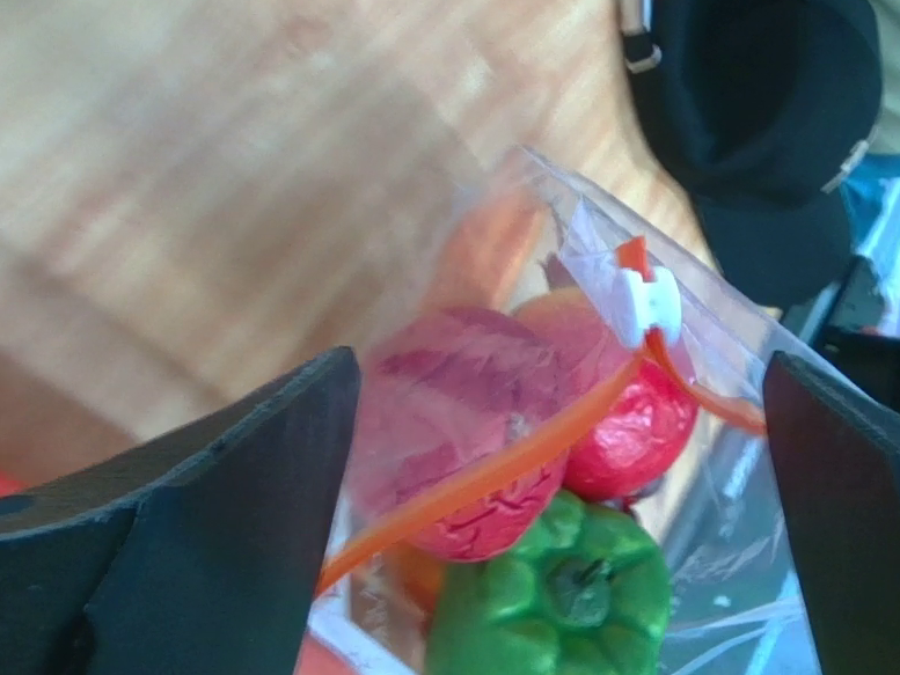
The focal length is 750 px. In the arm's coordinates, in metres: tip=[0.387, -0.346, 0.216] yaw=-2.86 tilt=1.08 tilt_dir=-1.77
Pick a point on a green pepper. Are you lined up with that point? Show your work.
Green pepper: at (556, 610)
Where the gripper would land if lowered vertically: (236, 327)
Offset right in the picture ≈ 0.045 m
Offset up in the picture ≈ -0.076 m
Picture right, in the arm's axes = (cos(yaw), sin(yaw)) = (cos(-2.86), sin(-2.86)) = (-0.961, -0.278)
Picture up, in the arm's axes = (-sin(yaw), cos(yaw)) = (0.278, -0.961)
Move = offset right * picture right + offset up * picture up = 0.045 * (-0.961, -0.278) + (-0.076) * (0.278, -0.961) = (-0.064, 0.061) m
New position = tip + move = (0.387, -0.346) + (-0.064, 0.061) = (0.323, -0.285) m
Distance to move = sqrt((-0.064)^2 + 0.061^2) = 0.088 m
Lined up (within 0.02 m)? 0.088 >= 0.02, so no
